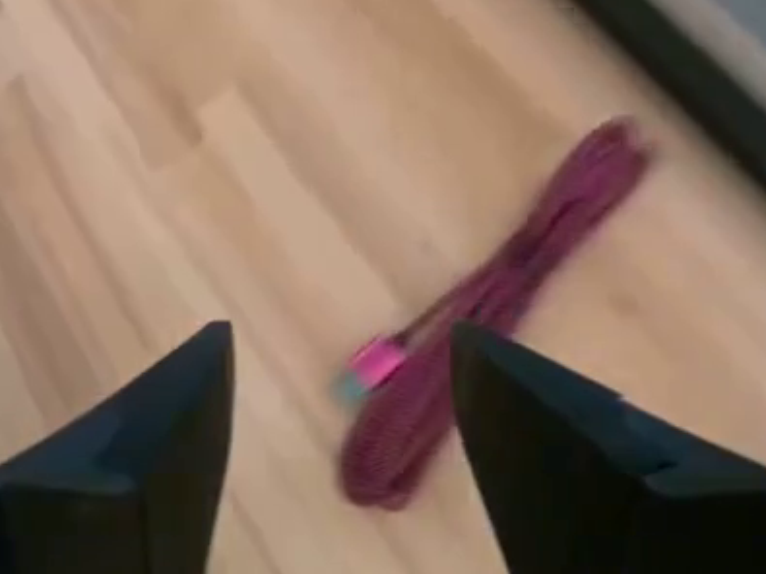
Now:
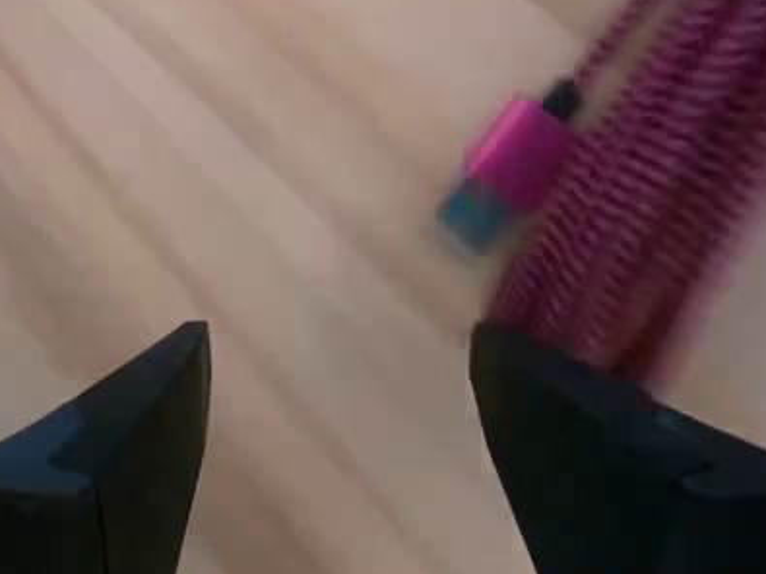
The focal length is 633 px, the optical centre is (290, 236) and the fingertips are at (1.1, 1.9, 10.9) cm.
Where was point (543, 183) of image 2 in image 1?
[384, 378]
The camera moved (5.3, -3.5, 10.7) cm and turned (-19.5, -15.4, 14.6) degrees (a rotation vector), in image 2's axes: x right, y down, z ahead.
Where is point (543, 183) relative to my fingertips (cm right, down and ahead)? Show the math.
Match in image 1: (384, 378)
Lens distortion: small
With the camera's turn undone = (384, 378) rotated by (19.5, 15.4, -14.6) degrees = (575, 110)
Parallax in y = 110 − 183 = -73 px
Pixels from centre = 110 − 236 = -126 px
Depth = (focal length × move down − pixels from centre × move ahead) / parallax = (633 × (-3.5) − (-126) × 10.7) / (-73) = (-2215.5 − (-1348.2)) / (-73) = -867.3 / (-73) = 11.9 cm
Right of the camera = (x − centre x) × depth / focal length = (543 − 290) × 11.9 / 633 = 4.8 cm
Down from the camera = (y − centre y) × depth / focal length = (183 − 236) × 11.9 / 633 = -1.0 cm
From the fingertips = (right, down, depth) − fingertips = (4.8, -1.0, 11.9) − (1.1, 1.9, 10.9) = (3.7, -2.9, 1.0) cm
If I closed now, would that point be between the fingertips? no
